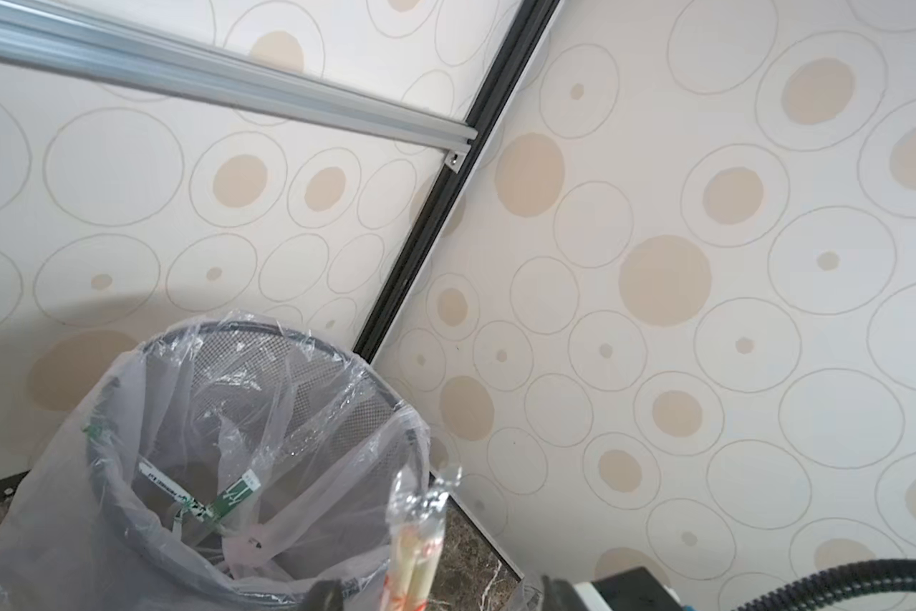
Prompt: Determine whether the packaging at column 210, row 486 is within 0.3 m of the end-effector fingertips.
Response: No.

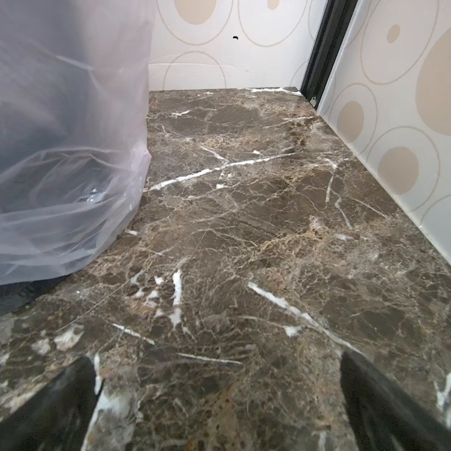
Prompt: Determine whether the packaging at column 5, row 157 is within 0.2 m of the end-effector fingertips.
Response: Yes.

